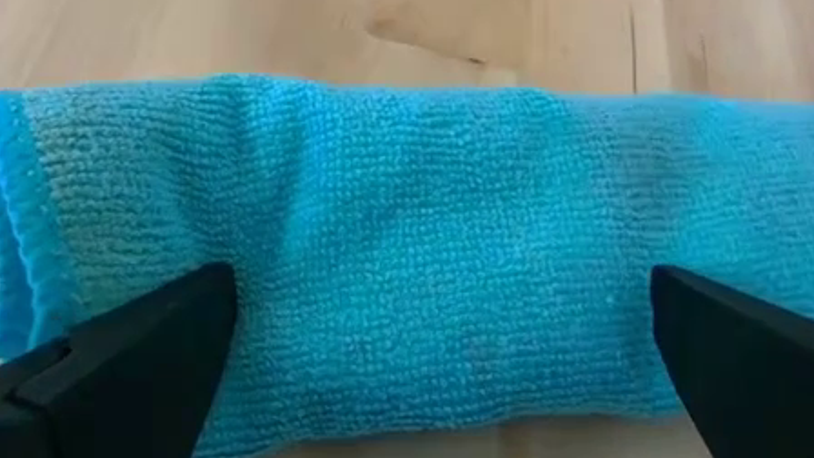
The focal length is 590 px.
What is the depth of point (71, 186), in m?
0.09
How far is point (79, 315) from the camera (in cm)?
8.8
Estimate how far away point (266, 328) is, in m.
0.10
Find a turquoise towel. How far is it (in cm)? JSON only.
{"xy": [444, 226], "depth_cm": 10.8}
